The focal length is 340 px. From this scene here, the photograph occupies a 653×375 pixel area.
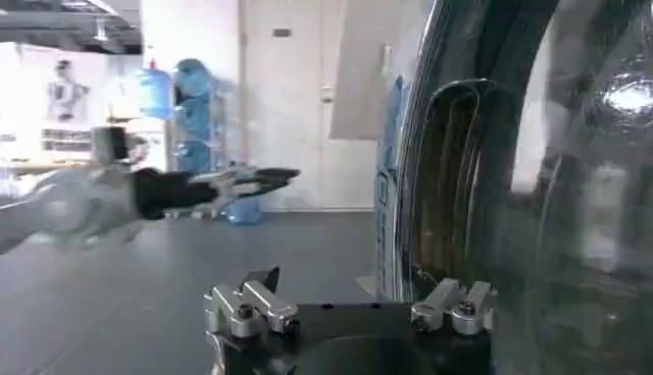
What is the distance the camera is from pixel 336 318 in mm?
140

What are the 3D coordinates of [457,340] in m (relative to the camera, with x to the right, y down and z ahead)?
(0.048, 0.056, 0.128)

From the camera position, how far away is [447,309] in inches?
5.56

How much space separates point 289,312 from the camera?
128 millimetres

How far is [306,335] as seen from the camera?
0.13 metres

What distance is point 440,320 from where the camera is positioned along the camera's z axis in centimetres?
13.1

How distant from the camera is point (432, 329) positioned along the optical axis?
0.431 ft

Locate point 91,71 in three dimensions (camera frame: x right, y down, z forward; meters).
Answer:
(-0.868, -0.445, 1.214)

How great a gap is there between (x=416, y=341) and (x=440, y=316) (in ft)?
0.05

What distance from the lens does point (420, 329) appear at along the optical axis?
0.13m

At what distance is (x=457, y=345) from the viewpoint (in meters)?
0.12

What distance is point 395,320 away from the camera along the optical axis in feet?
0.46

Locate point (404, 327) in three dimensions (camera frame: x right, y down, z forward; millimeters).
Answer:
(30, 53, 135)
